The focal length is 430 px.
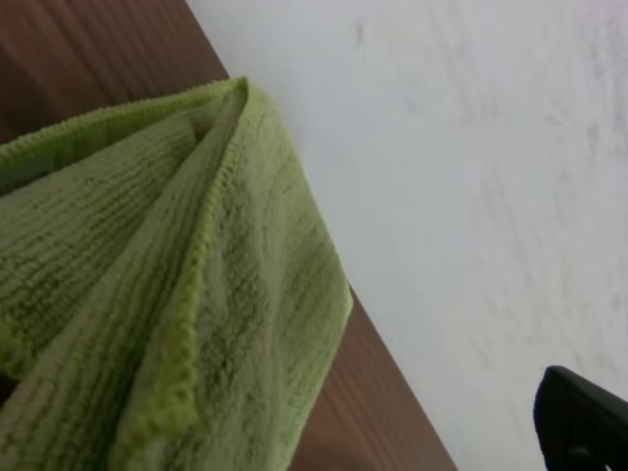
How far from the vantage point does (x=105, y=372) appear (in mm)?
78

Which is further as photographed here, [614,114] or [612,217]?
[612,217]

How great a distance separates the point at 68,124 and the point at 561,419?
150 millimetres

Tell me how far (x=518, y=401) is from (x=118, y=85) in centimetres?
32.7

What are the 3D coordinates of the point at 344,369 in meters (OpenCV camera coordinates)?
(0.018, 0.079, 0.248)

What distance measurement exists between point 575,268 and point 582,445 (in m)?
0.179

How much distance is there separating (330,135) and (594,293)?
174mm

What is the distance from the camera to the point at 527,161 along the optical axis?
0.653ft

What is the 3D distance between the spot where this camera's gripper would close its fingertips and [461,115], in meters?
0.150

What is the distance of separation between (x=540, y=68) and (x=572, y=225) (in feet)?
0.278

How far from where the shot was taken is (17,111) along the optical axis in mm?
127

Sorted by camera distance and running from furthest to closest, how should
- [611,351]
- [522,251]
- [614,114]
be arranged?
[611,351], [522,251], [614,114]

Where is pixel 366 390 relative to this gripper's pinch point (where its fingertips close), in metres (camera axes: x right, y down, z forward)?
(0.029, 0.063, 0.170)

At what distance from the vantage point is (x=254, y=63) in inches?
8.28

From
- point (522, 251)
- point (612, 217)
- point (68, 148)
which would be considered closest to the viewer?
point (68, 148)

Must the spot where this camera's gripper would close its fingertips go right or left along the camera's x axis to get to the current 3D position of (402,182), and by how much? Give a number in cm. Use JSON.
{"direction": "right", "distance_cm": 4.4}

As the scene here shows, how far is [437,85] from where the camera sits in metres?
0.191

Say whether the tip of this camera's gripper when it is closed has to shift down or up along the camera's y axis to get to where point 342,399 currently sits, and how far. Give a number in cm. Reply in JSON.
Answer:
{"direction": "down", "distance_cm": 6.0}

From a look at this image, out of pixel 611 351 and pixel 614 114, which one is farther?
pixel 611 351

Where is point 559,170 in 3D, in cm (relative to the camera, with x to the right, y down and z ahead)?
(11.8, -3.1, 19.7)

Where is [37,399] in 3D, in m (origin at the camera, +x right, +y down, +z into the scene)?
(-0.044, 0.026, 0.070)

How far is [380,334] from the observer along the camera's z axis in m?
0.289

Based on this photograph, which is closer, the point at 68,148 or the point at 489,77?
the point at 68,148

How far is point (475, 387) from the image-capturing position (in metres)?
0.317

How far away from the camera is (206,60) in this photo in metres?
0.188

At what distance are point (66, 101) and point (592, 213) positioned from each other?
22.9cm

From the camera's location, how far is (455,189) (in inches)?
8.69
